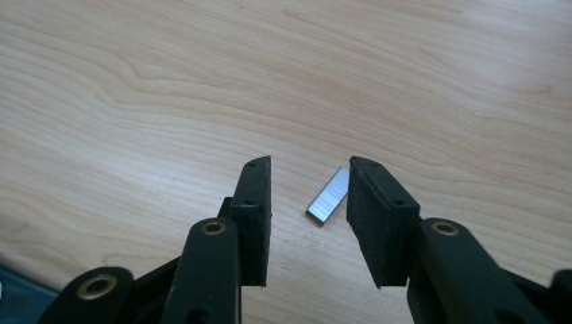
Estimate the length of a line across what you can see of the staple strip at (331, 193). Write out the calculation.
Actual span ≈ 1.2 cm
Edge pixels: (324, 188), (341, 201)
Span in the image = √((341 − 324)² + (201 − 188)²) = 21 px
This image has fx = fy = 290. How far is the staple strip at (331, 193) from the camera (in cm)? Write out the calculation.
Distance = focal length × actual span ÷ span in the image = 290 × 1.2 ÷ 21 = 16.6 cm
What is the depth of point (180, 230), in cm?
16.9
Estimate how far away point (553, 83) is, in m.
0.218
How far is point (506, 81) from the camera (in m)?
0.218
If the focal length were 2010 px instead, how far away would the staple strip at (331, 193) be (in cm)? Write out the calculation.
Distance = focal length × actual span ÷ span in the image = 2010 × 1.2 ÷ 21 = 114.9 cm
